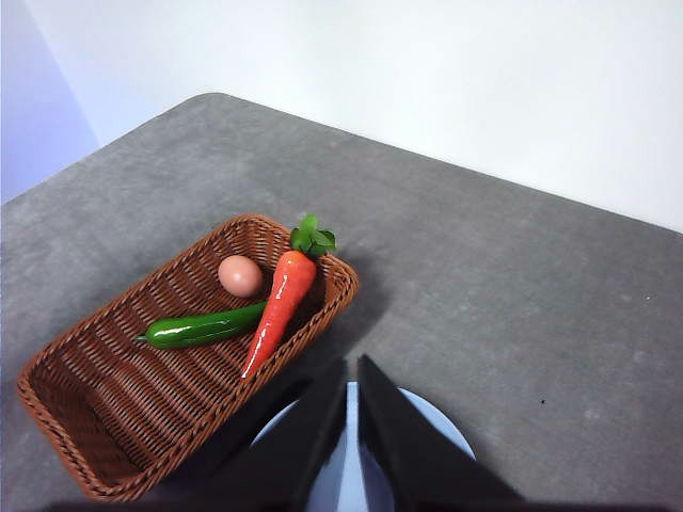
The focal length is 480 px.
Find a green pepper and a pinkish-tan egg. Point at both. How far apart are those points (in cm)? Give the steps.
Green pepper: at (204, 328), depth: about 48.6 cm
Pinkish-tan egg: at (239, 276), depth: about 52.7 cm
Gap across the image: about 5.6 cm
Depth gap = 52.7 - 48.6 = 4.1 cm
Straight-line distance = sqrt(gap across the image^2 + depth gap^2) = sqrt(5.6^2 + 4.1^2) = 6.9 cm
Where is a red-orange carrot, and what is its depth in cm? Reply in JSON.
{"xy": [280, 305], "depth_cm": 47.1}
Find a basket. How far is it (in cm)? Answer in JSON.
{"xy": [95, 411], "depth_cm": 46.4}
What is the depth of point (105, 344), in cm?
48.7
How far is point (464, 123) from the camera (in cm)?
67.0
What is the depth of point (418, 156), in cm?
74.0
